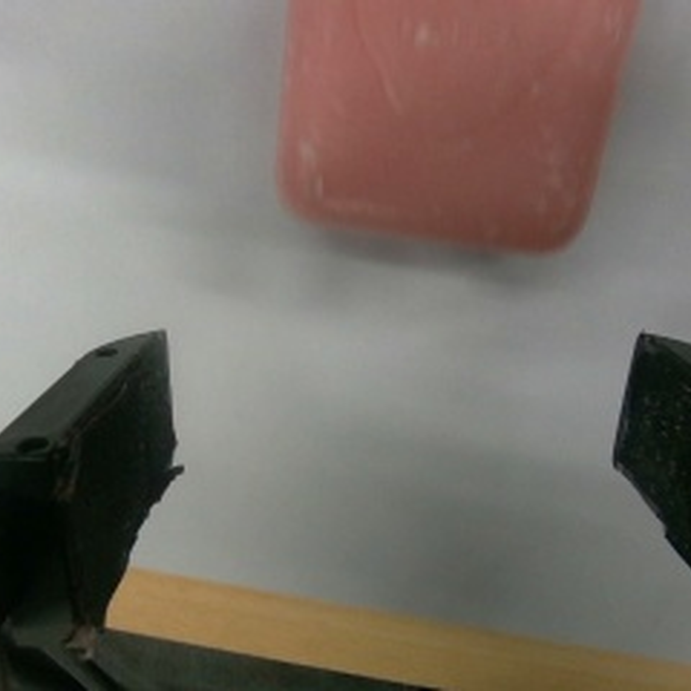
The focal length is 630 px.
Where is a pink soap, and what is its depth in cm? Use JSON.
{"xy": [456, 116], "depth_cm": 9.4}
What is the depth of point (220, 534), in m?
0.165
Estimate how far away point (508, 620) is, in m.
0.168
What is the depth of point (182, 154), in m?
0.129
